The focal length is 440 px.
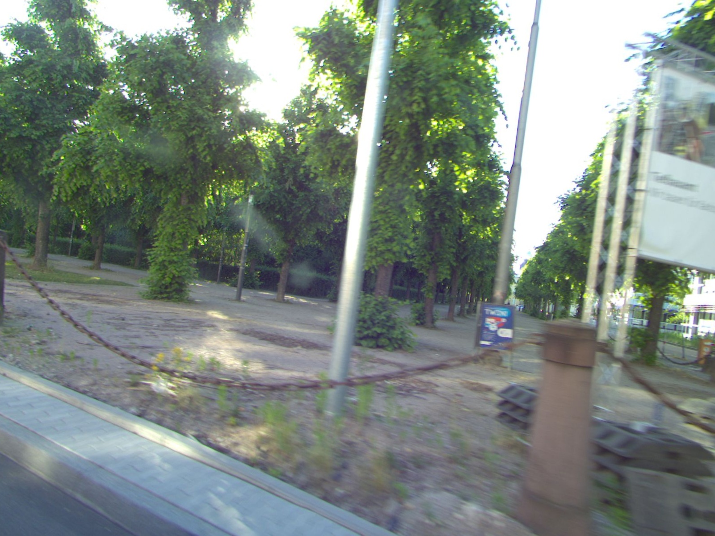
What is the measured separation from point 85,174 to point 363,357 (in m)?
9.50

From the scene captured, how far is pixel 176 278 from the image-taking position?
508 inches

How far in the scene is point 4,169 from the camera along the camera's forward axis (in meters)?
14.7

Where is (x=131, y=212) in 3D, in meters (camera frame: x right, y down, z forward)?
(-12.84, -2.99, 24.97)

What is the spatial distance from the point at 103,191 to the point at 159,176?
5042 mm

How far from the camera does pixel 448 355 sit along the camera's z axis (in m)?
9.66

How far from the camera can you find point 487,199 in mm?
14472

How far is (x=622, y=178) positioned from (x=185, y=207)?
11.7m

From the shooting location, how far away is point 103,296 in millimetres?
12014

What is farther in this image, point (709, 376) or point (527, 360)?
point (709, 376)

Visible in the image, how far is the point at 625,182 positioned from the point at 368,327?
21.4 feet

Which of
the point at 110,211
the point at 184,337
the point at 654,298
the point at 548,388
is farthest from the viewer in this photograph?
the point at 110,211

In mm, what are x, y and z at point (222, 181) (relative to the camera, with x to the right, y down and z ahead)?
(-4081, -2515, 13376)

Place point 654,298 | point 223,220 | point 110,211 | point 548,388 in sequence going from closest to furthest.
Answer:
point 548,388 < point 654,298 < point 110,211 < point 223,220

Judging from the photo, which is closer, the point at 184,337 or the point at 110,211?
the point at 184,337

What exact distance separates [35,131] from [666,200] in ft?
59.3

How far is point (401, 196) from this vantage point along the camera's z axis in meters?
9.93

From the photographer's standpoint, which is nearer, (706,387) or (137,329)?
(137,329)

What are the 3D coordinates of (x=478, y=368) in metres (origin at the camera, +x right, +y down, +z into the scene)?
(2.36, 1.88, 8.56)

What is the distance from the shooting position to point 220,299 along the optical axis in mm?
16122

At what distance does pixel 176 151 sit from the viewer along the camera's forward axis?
1242 centimetres

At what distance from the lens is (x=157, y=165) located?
12033mm

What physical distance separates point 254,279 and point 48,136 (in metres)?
15.1
